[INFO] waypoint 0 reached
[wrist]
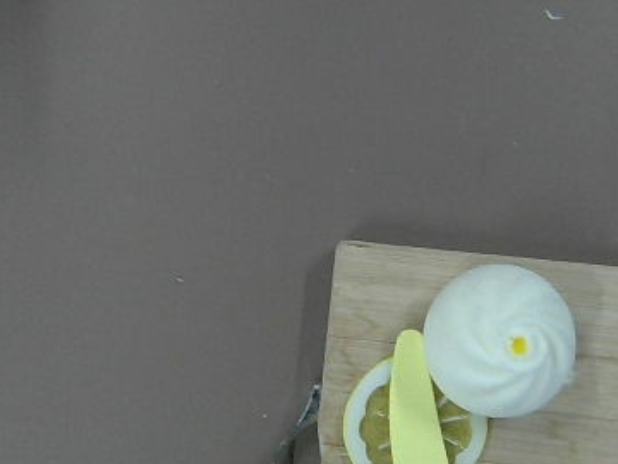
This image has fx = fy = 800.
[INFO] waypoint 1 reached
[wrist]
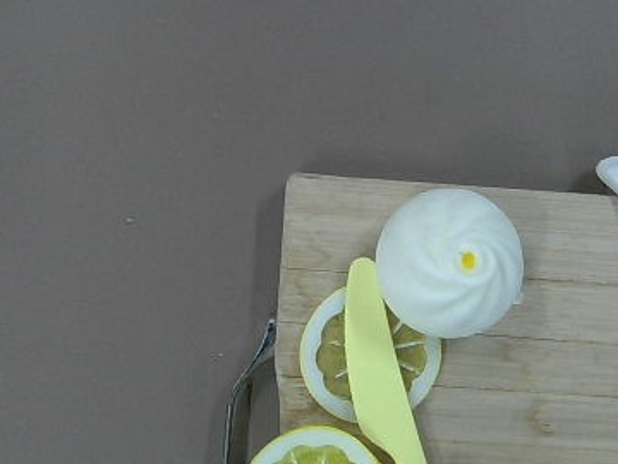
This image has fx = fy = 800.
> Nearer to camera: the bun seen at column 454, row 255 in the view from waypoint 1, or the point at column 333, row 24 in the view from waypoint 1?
bun seen at column 454, row 255 in the view from waypoint 1
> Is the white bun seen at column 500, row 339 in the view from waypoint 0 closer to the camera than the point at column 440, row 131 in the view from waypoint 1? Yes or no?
Yes.
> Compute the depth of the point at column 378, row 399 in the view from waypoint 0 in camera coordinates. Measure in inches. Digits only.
12.4
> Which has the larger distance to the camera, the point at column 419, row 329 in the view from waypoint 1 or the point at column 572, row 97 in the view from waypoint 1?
point at column 572, row 97 in the view from waypoint 1
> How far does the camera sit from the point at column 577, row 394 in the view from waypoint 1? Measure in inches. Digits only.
12.8
